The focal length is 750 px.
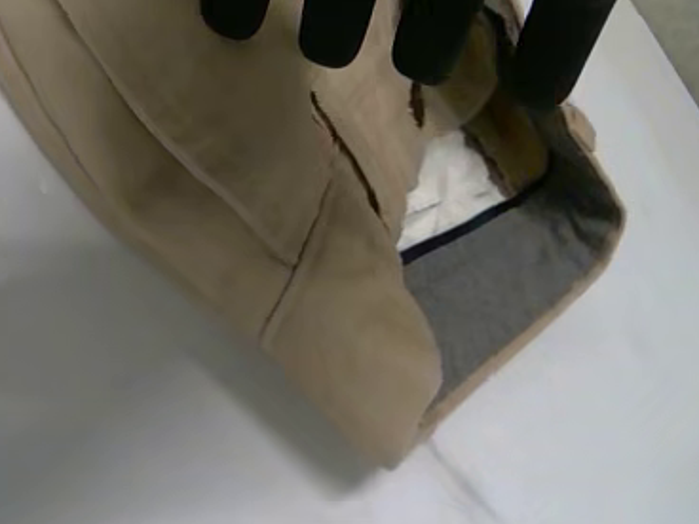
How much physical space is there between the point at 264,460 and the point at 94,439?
0.044 m

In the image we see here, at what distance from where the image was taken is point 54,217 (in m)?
0.169

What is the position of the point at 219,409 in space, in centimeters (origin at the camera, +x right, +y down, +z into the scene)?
(-3.1, 3.5, 17.7)

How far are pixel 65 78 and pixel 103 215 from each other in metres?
0.034

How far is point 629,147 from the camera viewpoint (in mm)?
495

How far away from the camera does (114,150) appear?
0.568 ft

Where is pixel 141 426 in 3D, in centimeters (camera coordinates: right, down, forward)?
(-4.5, 3.6, 16.1)

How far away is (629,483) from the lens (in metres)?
0.288

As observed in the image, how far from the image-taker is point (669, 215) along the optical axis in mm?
473

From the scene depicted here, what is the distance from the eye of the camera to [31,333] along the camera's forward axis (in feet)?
0.502

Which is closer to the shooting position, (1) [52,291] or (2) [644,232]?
(1) [52,291]

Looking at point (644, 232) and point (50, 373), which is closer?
point (50, 373)

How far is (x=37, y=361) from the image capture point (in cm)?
15.1

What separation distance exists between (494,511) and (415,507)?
0.111ft

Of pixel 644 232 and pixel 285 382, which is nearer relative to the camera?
pixel 285 382

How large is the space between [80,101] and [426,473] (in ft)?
0.448

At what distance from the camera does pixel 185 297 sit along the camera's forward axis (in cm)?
18.4

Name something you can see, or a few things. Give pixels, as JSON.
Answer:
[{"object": "waistband", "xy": [508, 276]}]
